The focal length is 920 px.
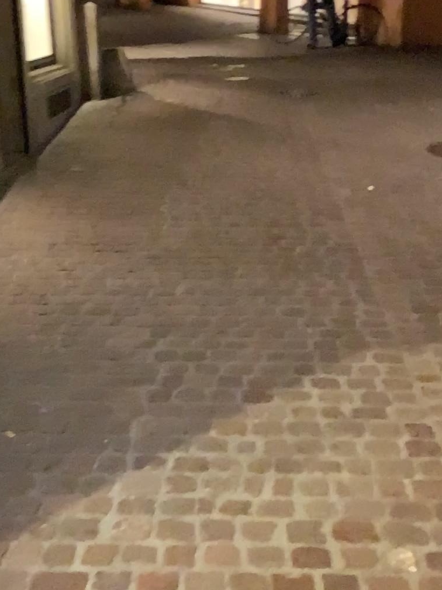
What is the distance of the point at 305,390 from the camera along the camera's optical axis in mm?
3037

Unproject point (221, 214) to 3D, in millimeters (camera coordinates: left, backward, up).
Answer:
(-5, -5012, 429)

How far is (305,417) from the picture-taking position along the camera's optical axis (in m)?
2.87

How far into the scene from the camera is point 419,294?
3.88 meters

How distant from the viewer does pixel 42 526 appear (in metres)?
2.31

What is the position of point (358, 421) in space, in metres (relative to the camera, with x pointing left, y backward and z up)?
(-0.42, -2.84, -0.39)

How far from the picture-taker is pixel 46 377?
3117 mm

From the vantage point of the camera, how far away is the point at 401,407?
292cm

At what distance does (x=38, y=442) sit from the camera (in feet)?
8.85

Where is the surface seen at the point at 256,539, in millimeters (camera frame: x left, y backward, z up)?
(-90, -2263, -605)

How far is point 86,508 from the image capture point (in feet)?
7.82

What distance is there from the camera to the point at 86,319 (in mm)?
3603
